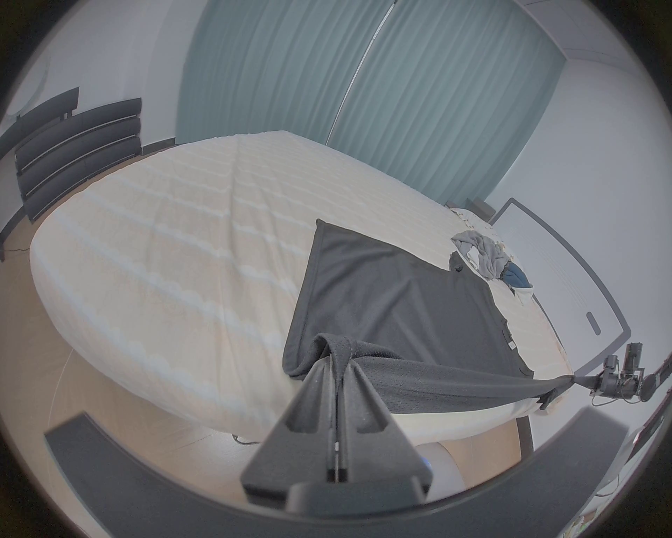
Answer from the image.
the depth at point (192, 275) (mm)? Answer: 186 millimetres
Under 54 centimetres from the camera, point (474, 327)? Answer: Yep
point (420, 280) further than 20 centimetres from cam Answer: Yep
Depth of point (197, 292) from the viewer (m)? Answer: 0.176 metres
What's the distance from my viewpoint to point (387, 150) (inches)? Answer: 53.3 inches
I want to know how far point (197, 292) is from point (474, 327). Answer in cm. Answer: 50.7 centimetres
